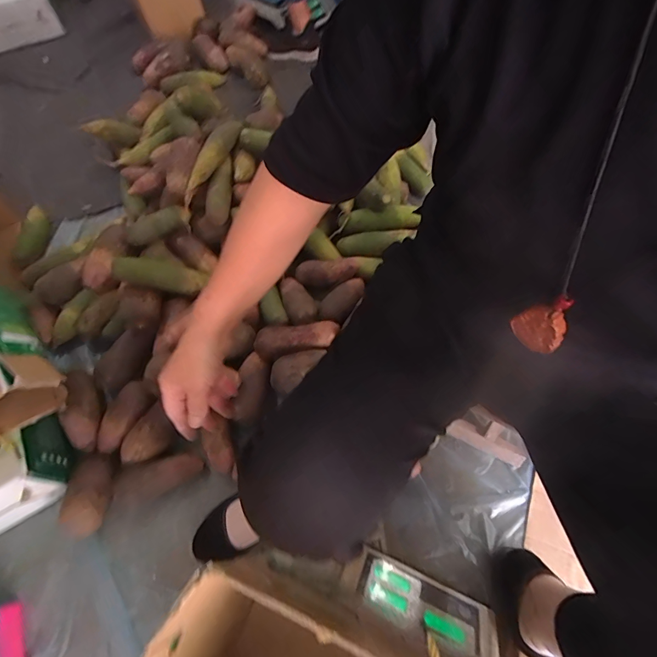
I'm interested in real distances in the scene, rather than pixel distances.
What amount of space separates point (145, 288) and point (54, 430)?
31.1 centimetres

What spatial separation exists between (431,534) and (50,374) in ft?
2.195

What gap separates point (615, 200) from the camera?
0.586ft

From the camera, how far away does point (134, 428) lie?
675 mm

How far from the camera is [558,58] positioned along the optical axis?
163 millimetres

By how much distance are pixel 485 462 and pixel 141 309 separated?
2.359 ft

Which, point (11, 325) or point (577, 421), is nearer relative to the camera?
point (577, 421)

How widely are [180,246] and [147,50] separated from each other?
97.2cm

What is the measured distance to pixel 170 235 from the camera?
0.851 m

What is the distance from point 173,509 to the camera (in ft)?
2.124

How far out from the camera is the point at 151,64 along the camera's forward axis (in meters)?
1.274

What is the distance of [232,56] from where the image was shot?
4.233 ft

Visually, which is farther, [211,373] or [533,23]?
[211,373]

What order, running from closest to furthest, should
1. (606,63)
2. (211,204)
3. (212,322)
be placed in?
(606,63)
(212,322)
(211,204)

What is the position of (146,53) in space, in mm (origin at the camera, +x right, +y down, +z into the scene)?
(-647, -975, 1311)

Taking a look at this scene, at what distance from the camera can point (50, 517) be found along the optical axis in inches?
26.30

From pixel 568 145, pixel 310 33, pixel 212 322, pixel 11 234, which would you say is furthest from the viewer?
pixel 310 33

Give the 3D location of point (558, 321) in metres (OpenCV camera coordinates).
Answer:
(0.155, -0.005, 0.247)

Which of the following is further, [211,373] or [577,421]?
[577,421]

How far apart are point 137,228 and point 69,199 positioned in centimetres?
53.1

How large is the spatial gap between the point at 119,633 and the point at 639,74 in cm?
87.5

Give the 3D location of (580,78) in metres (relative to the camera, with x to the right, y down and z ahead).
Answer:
(0.108, -0.107, 0.160)

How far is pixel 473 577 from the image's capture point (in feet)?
1.893
